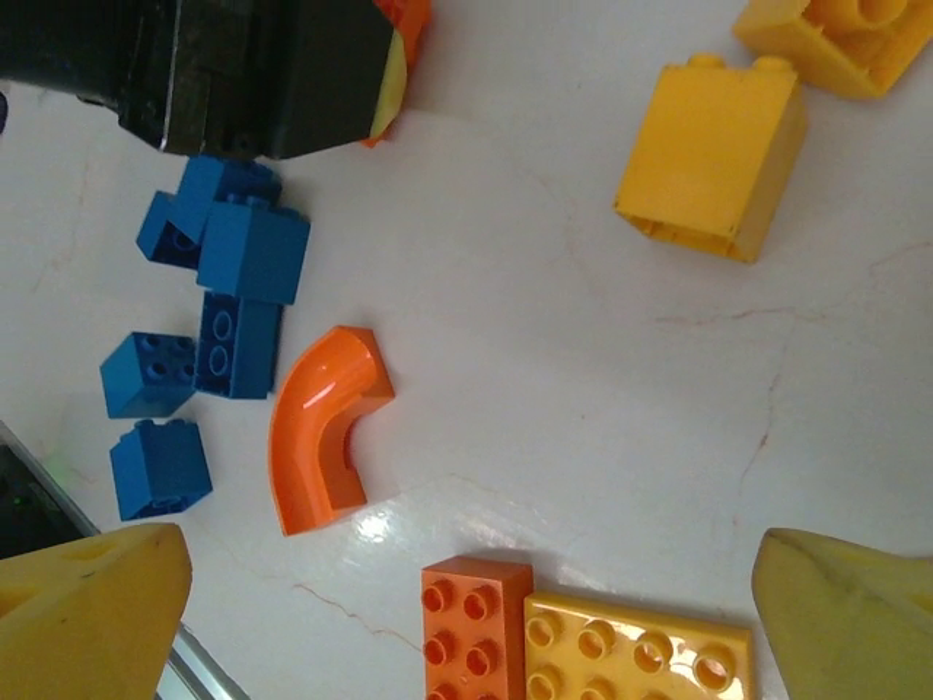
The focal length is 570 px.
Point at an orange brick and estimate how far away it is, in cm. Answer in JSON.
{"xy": [474, 627], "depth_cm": 17.6}
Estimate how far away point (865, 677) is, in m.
0.070
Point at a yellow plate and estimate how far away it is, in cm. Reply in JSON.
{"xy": [634, 656], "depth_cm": 15.4}
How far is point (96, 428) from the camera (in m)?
0.369
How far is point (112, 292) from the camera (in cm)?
37.1
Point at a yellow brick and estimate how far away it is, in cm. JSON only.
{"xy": [710, 156], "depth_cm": 13.5}
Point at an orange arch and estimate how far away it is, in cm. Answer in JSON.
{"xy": [328, 423], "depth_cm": 22.4}
